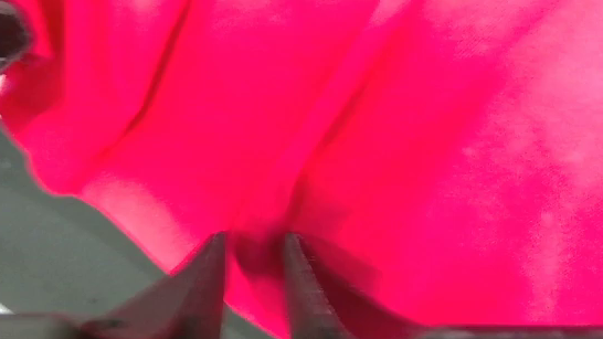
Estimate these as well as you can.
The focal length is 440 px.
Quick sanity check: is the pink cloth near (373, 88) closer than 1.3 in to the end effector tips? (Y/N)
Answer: N
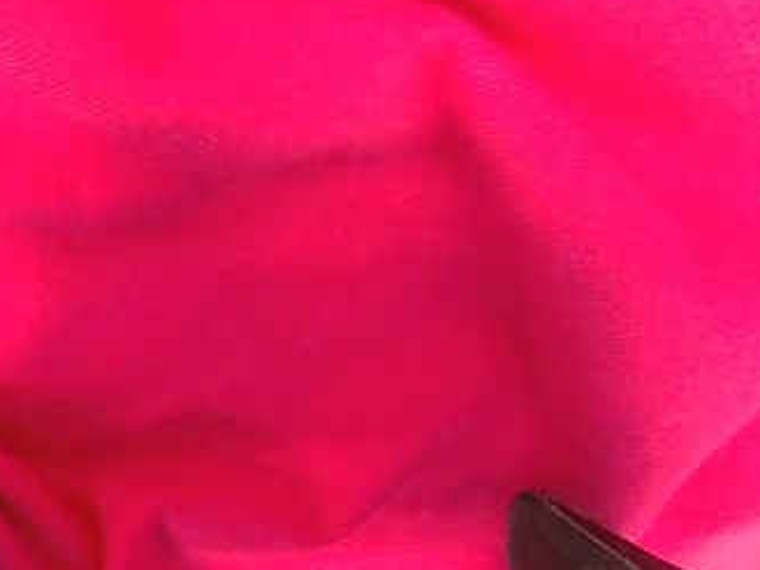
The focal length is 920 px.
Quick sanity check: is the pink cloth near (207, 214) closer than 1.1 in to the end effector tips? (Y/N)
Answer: N
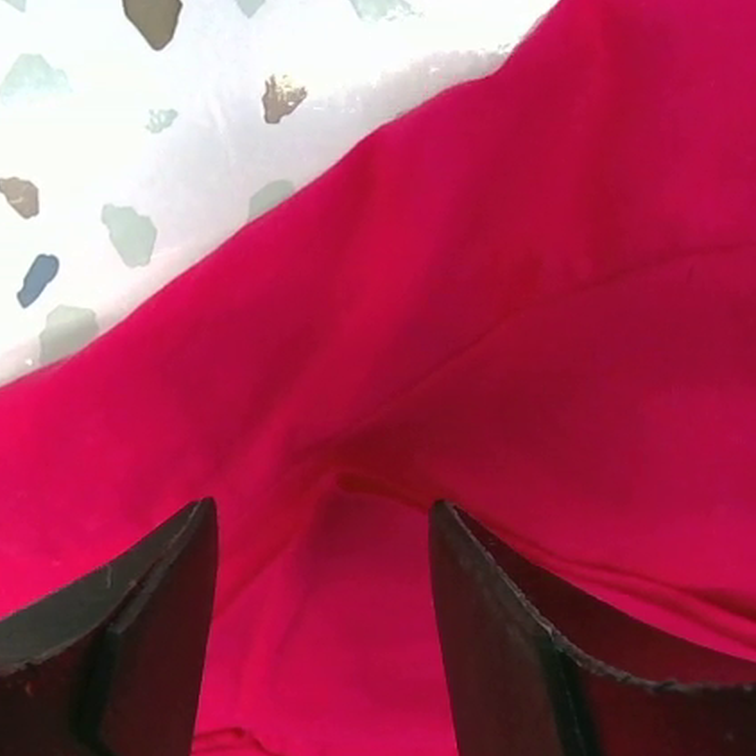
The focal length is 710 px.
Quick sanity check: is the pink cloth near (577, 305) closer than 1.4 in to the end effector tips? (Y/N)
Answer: N
